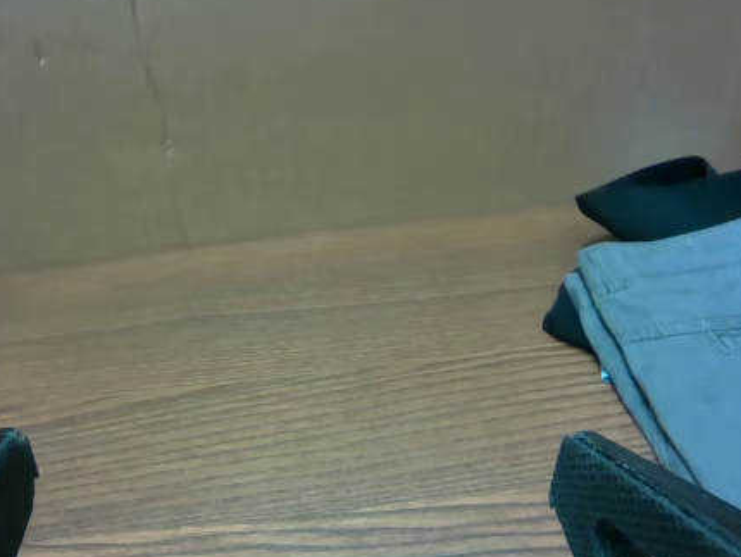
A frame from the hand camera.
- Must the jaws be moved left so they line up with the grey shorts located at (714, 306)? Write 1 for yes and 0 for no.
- 0
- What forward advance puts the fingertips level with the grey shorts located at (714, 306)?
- 243 mm along the approach axis.
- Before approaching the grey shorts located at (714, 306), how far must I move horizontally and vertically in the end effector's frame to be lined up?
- Go 271 mm right and 108 mm down.
